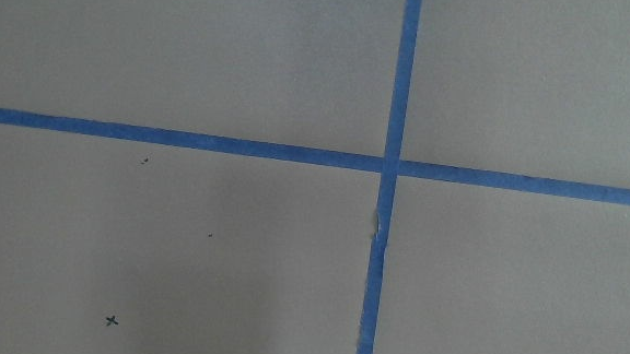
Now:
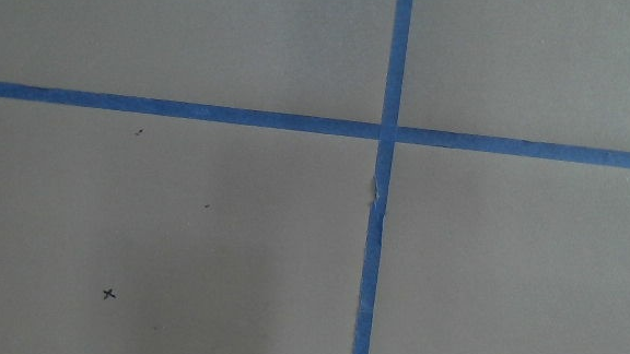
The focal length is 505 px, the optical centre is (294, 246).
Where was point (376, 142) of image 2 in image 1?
[379, 175]
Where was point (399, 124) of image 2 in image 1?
[402, 157]
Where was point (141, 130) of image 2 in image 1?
[147, 159]
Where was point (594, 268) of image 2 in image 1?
[592, 302]
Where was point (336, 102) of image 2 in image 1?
[340, 135]
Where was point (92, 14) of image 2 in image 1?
[100, 44]
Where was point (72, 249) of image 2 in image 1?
[76, 276]
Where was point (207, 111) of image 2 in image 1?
[212, 142]
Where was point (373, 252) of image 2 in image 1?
[374, 284]
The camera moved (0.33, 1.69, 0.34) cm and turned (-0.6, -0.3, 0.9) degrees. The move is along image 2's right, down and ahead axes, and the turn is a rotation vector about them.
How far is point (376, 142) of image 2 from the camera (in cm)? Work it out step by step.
Same point in image 1: (379, 175)
Lens distortion: small
Without the rotation = (379, 175) rotated by (0.6, 0.3, -0.9) degrees = (381, 168)
Disparity in y = 168 - 142 = 26 px
Pixels from centre = 168 - 246 = -78 px
Depth = (focal length × move down - pixels from centre × move ahead) / disparity = (505 × 1.69 - (-78) × 0.34) / 26 = (853.45 - (-26.52)) / 26 = 879.97 / 26 = 33.8 cm
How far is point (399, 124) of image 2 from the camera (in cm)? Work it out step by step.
Same point in image 1: (402, 157)
Lens distortion: small
Without the rotation = (402, 157) rotated by (0.6, 0.3, -0.9) degrees = (404, 150)
Disparity in y = 150 - 124 = 26 px
Pixels from centre = 150 - 246 = -96 px
Depth = (focal length × move down - pixels from centre × move ahead) / disparity = (505 × 1.69 - (-96) × 0.34) / 26 = (853.45 - (-32.64)) / 26 = 886.09 / 26 = 34.1 cm
